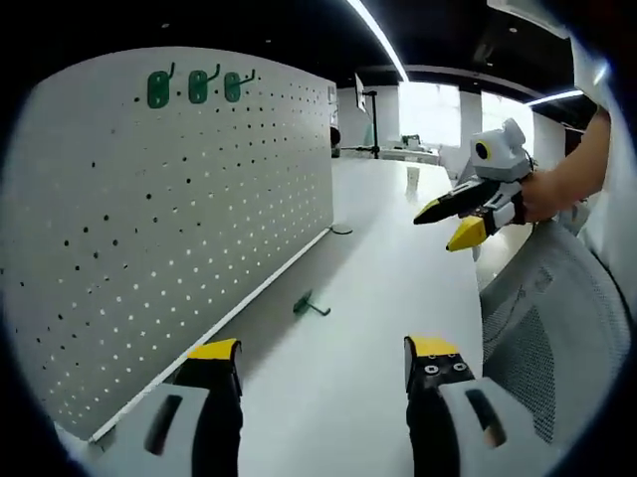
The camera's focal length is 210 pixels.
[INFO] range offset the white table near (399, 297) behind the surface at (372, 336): 5.8 cm
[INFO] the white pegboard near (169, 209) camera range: 17.8 cm
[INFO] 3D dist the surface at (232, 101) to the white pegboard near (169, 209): 15.4 cm
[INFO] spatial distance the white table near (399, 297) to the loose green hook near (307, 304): 14.4 cm
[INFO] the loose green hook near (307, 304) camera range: 30.4 cm
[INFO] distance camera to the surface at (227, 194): 24.6 cm
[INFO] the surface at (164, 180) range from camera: 16.5 cm
